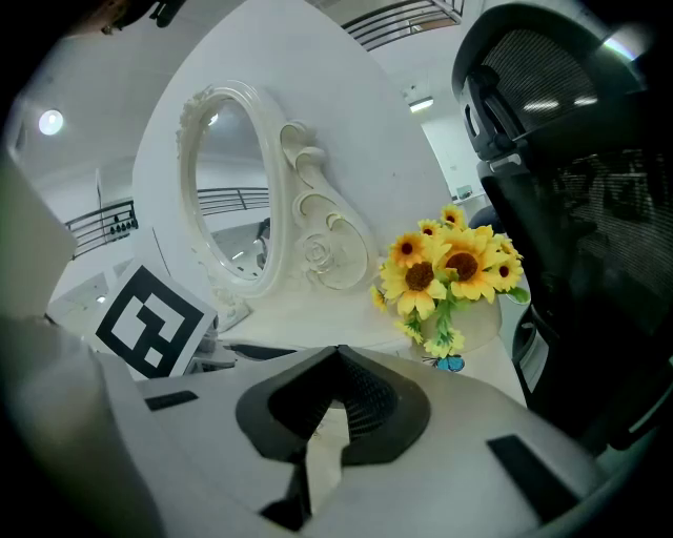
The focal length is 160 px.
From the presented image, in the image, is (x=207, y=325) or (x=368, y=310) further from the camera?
(x=368, y=310)

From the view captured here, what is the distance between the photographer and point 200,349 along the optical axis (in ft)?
0.28

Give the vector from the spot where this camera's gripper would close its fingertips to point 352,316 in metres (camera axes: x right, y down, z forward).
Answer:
(0.030, 0.017, 0.120)

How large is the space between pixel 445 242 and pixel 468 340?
0.13 metres

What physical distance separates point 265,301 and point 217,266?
25.3 centimetres

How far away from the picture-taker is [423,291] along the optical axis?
0.473ft

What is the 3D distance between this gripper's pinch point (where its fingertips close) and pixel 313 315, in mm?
185

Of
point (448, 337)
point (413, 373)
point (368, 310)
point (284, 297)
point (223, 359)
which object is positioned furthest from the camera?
point (284, 297)

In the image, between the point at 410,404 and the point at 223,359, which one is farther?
the point at 223,359

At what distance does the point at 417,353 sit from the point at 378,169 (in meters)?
0.27

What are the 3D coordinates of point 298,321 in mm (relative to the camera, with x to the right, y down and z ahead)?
(-74, 99, 289)

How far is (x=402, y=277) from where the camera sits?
0.578 ft

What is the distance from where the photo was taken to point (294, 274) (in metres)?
0.34

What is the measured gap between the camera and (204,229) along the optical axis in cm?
49.0

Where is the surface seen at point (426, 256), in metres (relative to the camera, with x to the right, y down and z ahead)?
(0.088, -0.012, 0.144)

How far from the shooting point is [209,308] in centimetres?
8.2

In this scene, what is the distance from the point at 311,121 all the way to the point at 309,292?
0.34 meters

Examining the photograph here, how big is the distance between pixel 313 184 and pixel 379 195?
111 mm

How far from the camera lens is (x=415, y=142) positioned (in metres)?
0.20

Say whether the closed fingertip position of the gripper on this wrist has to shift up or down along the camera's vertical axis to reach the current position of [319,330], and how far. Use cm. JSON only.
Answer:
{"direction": "down", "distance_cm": 3.9}

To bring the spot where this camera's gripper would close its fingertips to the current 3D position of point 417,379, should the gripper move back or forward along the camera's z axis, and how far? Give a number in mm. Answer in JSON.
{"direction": "back", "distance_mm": 44}

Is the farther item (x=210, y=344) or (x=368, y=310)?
(x=368, y=310)

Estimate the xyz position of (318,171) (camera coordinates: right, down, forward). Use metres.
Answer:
(-0.032, -0.166, 0.246)

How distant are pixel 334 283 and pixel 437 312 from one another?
19.9 centimetres

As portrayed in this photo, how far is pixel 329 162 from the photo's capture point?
0.837ft

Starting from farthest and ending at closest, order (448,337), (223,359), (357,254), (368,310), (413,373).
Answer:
(357,254)
(368,310)
(448,337)
(223,359)
(413,373)

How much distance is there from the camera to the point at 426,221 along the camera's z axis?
7.27 inches
